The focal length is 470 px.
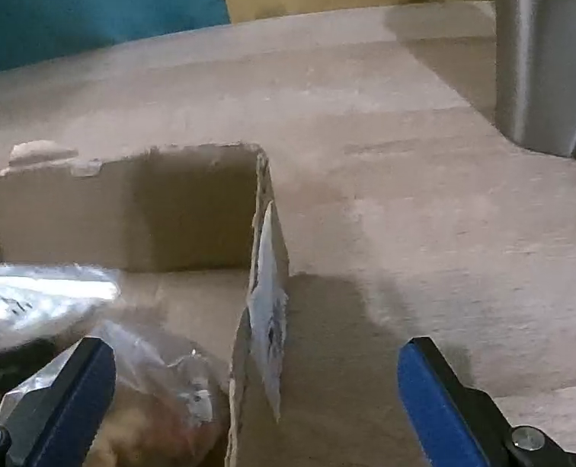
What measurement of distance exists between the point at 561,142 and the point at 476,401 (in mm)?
194

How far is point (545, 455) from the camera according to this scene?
0.067 metres

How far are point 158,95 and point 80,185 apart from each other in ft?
0.607

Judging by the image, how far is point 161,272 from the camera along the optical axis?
20.9 centimetres

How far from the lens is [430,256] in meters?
0.204

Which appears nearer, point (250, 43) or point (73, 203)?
point (73, 203)

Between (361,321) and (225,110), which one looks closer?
(361,321)

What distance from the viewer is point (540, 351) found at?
16.5 centimetres

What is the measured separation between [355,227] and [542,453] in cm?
16.1

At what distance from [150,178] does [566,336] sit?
0.586 ft

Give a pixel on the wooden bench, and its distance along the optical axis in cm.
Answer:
(491, 268), 19.4 cm

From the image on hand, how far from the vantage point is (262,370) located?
133 millimetres

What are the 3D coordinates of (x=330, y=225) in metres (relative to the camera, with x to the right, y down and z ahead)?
(0.020, -0.004, 0.226)

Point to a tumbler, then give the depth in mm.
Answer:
(560, 9), 168 mm

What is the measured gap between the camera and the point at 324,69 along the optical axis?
0.322 meters

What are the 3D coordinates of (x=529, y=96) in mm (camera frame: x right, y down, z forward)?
(127, -70, 215)

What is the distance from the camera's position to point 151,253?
0.200 meters

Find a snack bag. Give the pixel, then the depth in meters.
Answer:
(156, 412), 0.119 meters

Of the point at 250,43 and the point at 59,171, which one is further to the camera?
the point at 250,43

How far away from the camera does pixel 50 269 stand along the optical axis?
20.8 cm
